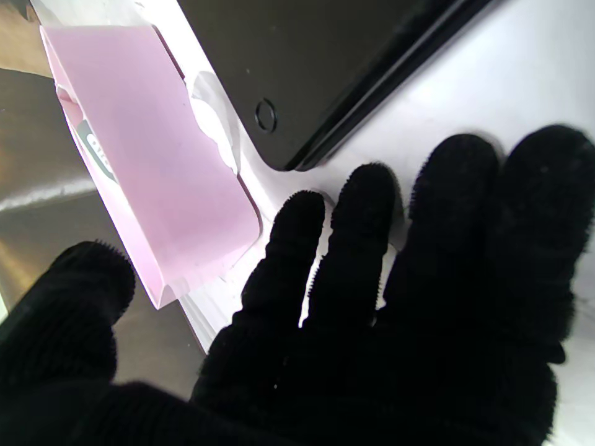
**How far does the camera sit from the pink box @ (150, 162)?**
I'd say 6.8 inches.

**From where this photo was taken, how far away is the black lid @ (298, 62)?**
4.7 inches, roughly.

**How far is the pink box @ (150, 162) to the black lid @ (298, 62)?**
The distance is about 3.8 inches.

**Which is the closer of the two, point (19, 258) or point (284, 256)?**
Point (284, 256) is nearer the lens.

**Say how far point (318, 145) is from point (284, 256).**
Just about 1.8 inches.

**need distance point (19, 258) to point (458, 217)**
My estimate is 20.6 inches.

